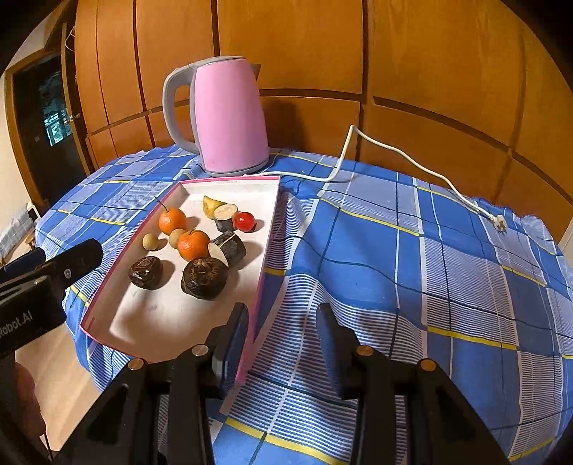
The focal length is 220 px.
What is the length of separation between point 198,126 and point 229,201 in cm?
16.9

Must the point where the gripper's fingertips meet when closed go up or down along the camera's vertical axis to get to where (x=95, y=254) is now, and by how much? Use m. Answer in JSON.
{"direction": "up", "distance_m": 0.034}

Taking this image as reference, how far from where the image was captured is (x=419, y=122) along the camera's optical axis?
1.149ft

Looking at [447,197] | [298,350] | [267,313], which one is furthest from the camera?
[447,197]

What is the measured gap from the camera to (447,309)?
196mm

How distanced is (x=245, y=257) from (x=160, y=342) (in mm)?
135

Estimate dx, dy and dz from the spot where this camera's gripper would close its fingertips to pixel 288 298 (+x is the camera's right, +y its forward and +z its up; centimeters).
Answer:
(0.5, 8.0, -1.0)

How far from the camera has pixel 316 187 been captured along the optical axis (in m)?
0.366

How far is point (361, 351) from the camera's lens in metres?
0.073

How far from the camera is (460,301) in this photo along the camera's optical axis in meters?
0.200

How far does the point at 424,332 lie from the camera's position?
0.181 m

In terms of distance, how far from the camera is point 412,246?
0.885ft

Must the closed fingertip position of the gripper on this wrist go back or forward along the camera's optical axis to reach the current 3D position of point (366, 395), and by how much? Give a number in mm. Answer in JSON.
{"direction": "back", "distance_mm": 78}

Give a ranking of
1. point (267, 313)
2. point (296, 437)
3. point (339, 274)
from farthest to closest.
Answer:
point (339, 274)
point (267, 313)
point (296, 437)

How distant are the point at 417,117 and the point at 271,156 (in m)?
0.346

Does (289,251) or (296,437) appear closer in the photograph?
(296,437)

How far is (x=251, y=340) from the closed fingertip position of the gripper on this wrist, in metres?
0.068

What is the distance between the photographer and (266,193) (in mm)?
347

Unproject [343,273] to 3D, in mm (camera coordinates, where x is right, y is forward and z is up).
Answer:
(69, 238, -26)

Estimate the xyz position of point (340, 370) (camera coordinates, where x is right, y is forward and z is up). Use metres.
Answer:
(0.020, 0.067, -0.042)

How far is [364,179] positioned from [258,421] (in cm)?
42.3

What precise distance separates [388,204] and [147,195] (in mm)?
476

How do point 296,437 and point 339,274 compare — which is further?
point 339,274

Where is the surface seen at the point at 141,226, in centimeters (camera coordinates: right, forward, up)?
(-19.9, 26.4, 3.4)

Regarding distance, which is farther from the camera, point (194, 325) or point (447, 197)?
point (447, 197)

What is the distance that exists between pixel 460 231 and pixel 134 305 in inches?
19.47

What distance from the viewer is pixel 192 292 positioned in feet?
0.645
